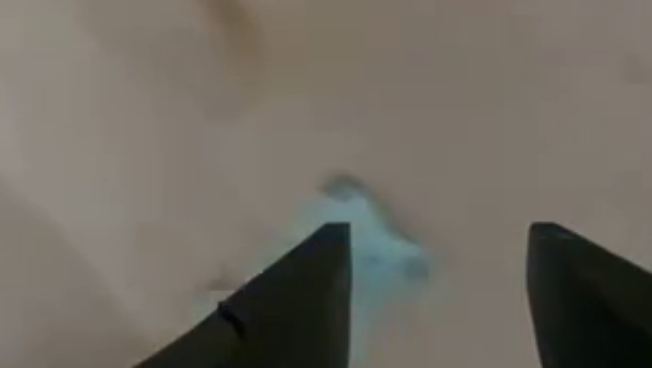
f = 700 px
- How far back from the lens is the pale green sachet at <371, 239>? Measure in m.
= 0.18
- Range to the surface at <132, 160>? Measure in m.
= 0.17
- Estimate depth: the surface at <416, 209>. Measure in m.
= 0.17
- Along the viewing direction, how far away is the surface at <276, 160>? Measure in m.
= 0.17
